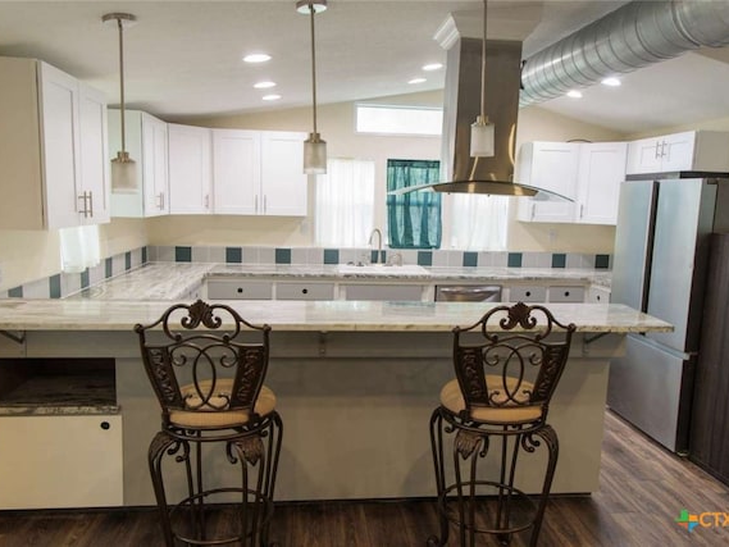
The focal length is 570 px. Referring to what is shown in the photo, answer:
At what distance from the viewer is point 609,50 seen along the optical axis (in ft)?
9.68

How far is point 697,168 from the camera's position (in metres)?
4.48

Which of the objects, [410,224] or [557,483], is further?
[410,224]

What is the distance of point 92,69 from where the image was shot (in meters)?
3.04

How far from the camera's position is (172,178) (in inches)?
196

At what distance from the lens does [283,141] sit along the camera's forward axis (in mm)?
5234

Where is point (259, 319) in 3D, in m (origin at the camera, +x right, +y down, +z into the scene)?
(-0.46, 0.20, 2.50)

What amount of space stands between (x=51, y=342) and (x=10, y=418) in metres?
0.39

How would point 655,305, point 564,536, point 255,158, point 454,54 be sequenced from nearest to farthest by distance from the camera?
point 564,536, point 454,54, point 655,305, point 255,158

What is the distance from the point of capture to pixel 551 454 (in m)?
2.23

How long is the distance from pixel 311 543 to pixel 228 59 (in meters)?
2.53

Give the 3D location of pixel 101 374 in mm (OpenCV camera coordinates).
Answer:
(-1365, 526, 2990)

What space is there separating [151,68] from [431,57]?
69.8 inches

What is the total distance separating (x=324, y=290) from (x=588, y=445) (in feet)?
8.90

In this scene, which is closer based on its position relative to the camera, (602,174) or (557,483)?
(557,483)

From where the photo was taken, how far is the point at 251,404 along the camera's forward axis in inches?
83.3

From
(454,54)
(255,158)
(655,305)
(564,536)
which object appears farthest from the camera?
(255,158)

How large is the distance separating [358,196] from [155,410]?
3.43 metres

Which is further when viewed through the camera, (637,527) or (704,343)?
(704,343)

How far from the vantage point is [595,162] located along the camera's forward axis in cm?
545

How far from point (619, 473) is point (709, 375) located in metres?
0.81

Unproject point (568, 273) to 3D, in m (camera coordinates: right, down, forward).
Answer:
(1.98, 0.00, 5.51)

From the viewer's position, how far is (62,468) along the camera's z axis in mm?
2668
